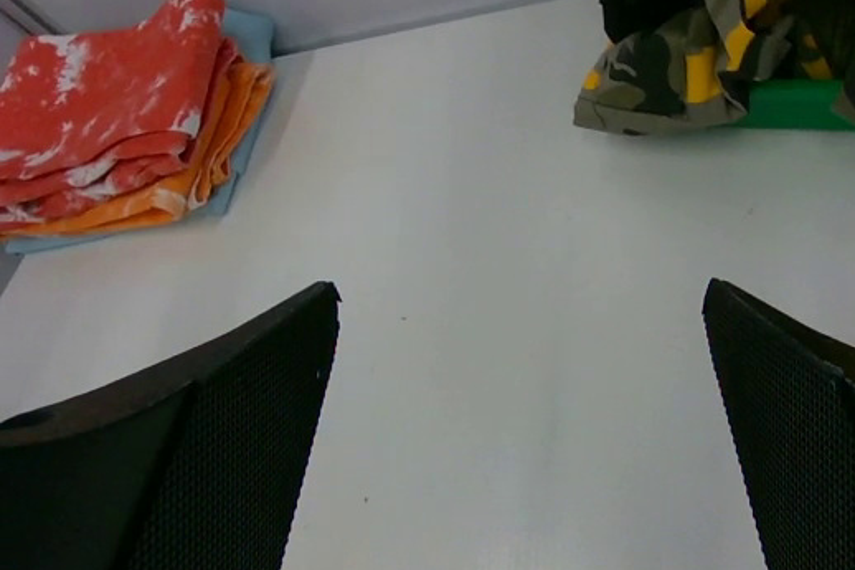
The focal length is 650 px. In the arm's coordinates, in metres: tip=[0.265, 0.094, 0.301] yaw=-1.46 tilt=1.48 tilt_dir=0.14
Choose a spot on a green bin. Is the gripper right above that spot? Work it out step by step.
Green bin: pixel (799, 106)
Where the gripper would land: (691, 518)
Offset right in the image ≈ 0.119 m
Offset up in the image ≈ 0.249 m
Image right, in the arm's axes = (cos(yaw), sin(yaw)) = (cos(-1.46), sin(-1.46)) = (0.111, -0.994)
Image up, in the arm's axes = (-sin(yaw), cos(yaw)) = (0.994, 0.111)
Move = offset right × image right + offset up × image up = 0.119 × (0.111, -0.994) + 0.249 × (0.994, 0.111) = (0.261, -0.091) m
New position = tip + move = (0.265, 0.094) + (0.261, -0.091) = (0.526, 0.003) m
Distance to move = √(0.261² + (-0.091)²) = 0.276 m
Lined up (within 0.02 m)? 0.276 ≥ 0.02, so no
